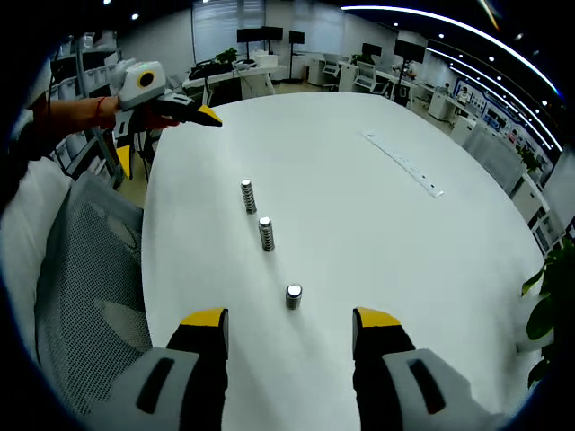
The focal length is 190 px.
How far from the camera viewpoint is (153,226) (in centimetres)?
27.3

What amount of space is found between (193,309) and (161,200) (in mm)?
233

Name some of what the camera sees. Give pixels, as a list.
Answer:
- grey mesh chair (82,270)

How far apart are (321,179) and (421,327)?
30.2 centimetres

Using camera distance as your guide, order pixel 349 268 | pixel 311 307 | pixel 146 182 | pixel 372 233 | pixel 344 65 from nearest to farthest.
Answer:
pixel 311 307
pixel 349 268
pixel 372 233
pixel 146 182
pixel 344 65

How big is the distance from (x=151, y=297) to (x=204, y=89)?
2.138 m

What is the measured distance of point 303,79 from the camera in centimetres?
386.6

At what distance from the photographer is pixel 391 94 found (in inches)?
102.40

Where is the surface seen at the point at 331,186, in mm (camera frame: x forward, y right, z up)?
(335, 74, 66)

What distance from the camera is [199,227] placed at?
275mm

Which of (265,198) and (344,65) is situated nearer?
(265,198)

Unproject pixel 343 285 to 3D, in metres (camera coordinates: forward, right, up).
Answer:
(0.224, 0.066, -0.079)

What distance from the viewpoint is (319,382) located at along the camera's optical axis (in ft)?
0.490

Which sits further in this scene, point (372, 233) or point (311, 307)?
point (372, 233)

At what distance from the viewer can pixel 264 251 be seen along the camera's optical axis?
0.829ft

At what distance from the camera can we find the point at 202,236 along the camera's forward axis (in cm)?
26.5

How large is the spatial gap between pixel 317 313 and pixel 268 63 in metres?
2.501

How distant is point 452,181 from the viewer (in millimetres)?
380
